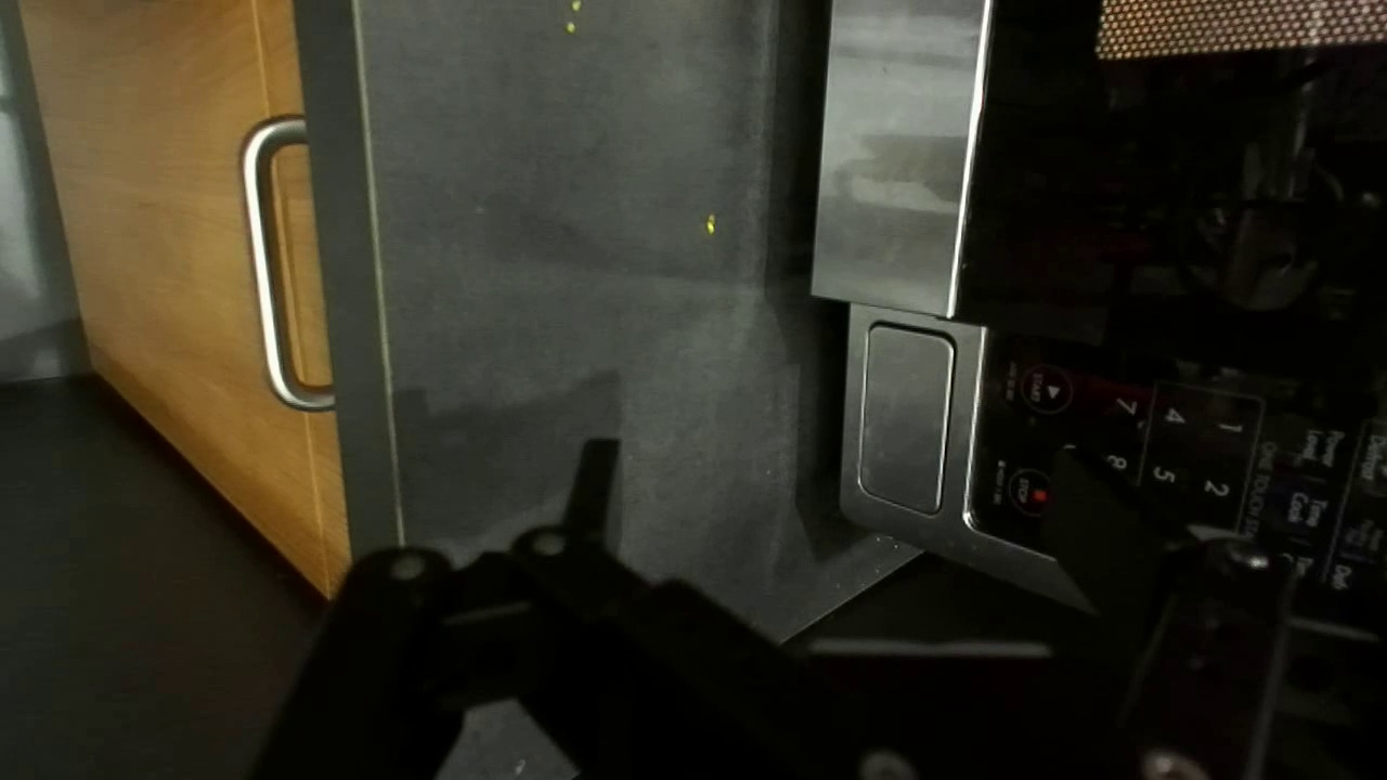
| width (the wide grey button at 907,353) | 31 millimetres |
| depth of the wide grey button at 907,353 | 281 millimetres |
| d(the wide grey button at 907,353, the microwave at 1100,229) | 77 millimetres |
| longest side of the wide grey button at 907,353 | 65 millimetres |
| measured depth of the microwave at 1100,229 | 222 millimetres |
